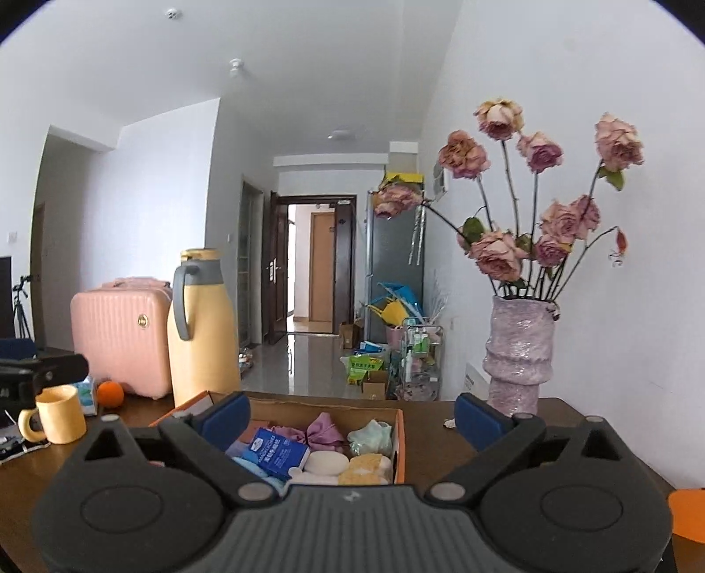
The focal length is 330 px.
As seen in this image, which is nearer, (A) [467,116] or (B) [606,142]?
(B) [606,142]

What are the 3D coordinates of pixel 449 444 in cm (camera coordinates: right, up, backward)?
(15.6, -20.5, -49.4)

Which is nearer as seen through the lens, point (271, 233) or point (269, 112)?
point (269, 112)

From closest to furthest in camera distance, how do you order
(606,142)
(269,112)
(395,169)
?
(606,142)
(269,112)
(395,169)

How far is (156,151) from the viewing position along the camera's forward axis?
8.183 ft

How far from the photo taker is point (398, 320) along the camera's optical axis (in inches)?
104.29

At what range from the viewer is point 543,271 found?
461 millimetres

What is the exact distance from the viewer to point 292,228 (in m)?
4.971

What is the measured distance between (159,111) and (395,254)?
9.431 feet

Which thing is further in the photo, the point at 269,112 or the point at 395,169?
the point at 395,169

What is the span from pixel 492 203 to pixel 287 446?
1.239m

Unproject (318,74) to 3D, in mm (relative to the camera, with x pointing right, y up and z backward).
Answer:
(-298, 2021, -2160)

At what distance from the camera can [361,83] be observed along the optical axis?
90.55 inches

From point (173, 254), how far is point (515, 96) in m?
2.839

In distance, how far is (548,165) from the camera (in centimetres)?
34.2

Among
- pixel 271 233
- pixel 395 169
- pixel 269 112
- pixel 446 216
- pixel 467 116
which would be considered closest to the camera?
pixel 467 116

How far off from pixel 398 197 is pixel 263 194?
4029mm

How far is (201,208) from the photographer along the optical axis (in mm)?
2562

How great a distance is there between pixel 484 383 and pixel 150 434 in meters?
1.346

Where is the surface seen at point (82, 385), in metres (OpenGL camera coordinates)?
(-0.528, -0.131, -0.464)

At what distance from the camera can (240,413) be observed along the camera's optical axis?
11.8 cm

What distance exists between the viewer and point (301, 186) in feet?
14.893

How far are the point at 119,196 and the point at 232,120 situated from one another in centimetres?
142.0
